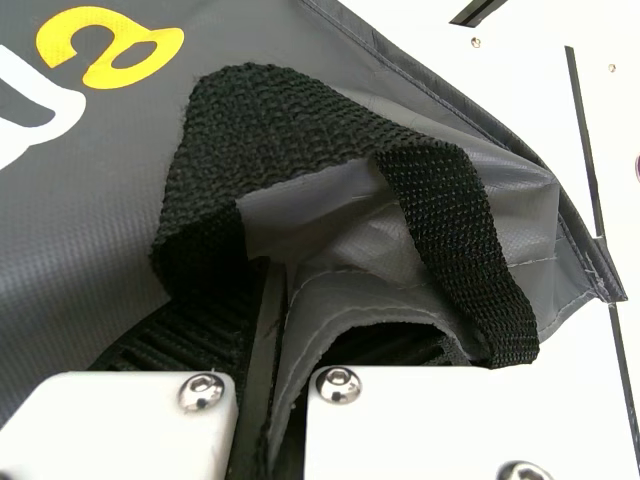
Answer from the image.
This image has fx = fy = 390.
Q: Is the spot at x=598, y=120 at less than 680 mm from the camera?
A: Yes.
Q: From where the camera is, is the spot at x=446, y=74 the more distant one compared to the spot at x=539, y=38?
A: No.
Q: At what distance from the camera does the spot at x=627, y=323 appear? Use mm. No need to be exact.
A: 491
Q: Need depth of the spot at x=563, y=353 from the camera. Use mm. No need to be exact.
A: 445
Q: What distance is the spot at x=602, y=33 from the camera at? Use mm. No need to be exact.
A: 547
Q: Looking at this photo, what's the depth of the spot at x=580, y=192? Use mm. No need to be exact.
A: 487
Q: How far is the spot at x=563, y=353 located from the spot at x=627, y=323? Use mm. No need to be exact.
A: 122
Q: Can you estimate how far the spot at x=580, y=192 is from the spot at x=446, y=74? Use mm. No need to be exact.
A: 235
